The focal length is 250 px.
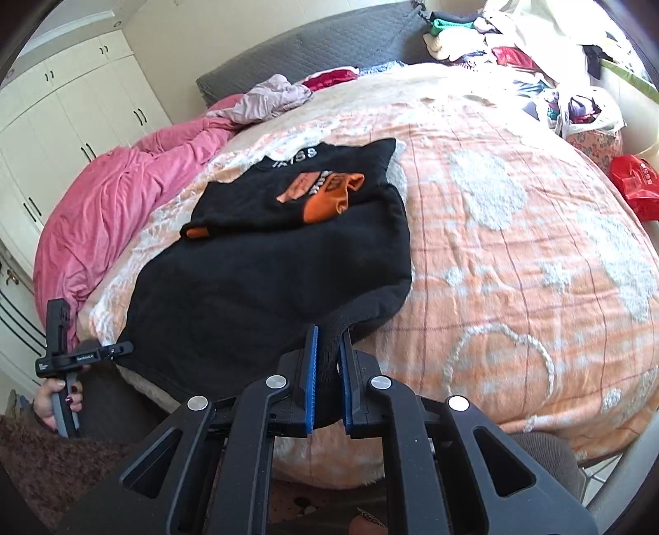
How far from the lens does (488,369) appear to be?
132mm

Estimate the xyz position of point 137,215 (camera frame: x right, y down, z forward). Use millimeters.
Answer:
(-649, -188, 672)

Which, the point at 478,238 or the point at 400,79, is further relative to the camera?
the point at 400,79

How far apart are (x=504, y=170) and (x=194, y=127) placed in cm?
131.9

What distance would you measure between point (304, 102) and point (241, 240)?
46.62 inches

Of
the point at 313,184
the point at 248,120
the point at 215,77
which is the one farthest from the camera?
the point at 215,77

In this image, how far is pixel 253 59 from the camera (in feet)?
5.191

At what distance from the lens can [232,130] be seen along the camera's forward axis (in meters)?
1.190

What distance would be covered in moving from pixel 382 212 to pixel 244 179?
34.7 centimetres

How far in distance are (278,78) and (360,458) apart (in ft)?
5.078

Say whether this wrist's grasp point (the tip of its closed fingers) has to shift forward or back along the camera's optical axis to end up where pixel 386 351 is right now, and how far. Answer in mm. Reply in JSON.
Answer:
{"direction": "forward", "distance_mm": 44}

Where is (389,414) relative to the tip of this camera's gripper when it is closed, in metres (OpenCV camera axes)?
(0.016, 0.004, -0.069)

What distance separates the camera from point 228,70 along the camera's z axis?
5.463 ft

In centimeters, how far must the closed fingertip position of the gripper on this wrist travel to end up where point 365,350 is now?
6.2

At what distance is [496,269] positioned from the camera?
174 millimetres

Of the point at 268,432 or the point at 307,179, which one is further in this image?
the point at 307,179

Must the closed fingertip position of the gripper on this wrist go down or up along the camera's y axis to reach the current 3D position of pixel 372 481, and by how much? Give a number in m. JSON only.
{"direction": "down", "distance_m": 0.132}

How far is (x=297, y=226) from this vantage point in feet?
0.972

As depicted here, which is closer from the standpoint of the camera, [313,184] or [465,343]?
[465,343]

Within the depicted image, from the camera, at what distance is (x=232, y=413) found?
0.210 ft

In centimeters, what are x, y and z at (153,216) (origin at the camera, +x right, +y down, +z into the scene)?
(-51.1, -15.8, 60.4)

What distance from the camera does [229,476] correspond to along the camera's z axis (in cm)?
3.8

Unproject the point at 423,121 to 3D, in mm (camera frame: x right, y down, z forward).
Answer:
(198, -308, 432)

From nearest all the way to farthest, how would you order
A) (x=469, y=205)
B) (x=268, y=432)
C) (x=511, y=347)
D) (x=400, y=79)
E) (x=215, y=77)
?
(x=268, y=432) < (x=511, y=347) < (x=469, y=205) < (x=400, y=79) < (x=215, y=77)

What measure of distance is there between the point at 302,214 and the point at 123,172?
0.833 m

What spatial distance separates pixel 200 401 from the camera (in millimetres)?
62

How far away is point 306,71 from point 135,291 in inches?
83.42
